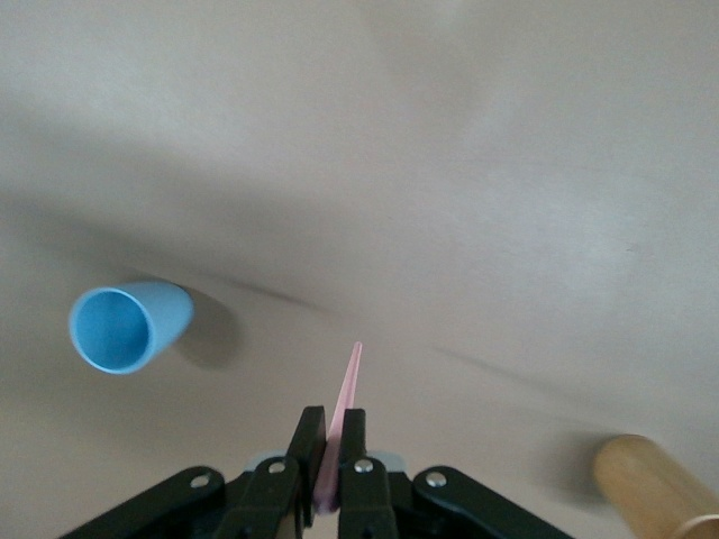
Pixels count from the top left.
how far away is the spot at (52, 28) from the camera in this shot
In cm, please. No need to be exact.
I'd estimate 45 centimeters.

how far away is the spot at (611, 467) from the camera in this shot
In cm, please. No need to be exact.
I'd estimate 44 centimeters.

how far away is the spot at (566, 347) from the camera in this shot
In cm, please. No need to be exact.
I'd estimate 46 centimeters.

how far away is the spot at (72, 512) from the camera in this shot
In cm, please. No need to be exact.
I'd estimate 54 centimeters.

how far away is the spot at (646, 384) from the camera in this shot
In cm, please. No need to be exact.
I'd estimate 45 centimeters.

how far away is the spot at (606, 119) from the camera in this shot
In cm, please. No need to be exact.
I'd estimate 42 centimeters.

